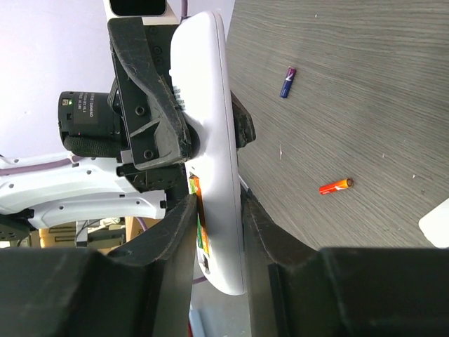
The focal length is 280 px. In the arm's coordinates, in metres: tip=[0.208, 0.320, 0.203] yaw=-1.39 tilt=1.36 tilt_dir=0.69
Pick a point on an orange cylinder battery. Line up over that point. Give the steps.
Orange cylinder battery: pixel (340, 185)
Going straight down, the gripper lands at: (429, 205)
Gap right in the image ≈ -0.083 m
Gap up in the image ≈ 0.022 m
Image right, in the arm's axes = (cos(yaw), sin(yaw)) = (cos(-1.39), sin(-1.39)) = (0.180, -0.984)
Image up, in the arm's axes = (-sin(yaw), cos(yaw)) = (0.984, 0.180)
Move = gap right · image right + gap up · image up = -0.083 · (0.180, -0.984) + 0.022 · (0.984, 0.180) = (0.007, 0.086) m
New position = tip + move = (0.208, 0.320) + (0.007, 0.086) = (0.215, 0.406) m
Distance to move = √(0.007² + 0.086²) = 0.086 m
Lined up before the move (within 0.02 m)? 0.086 ≥ 0.02, so no
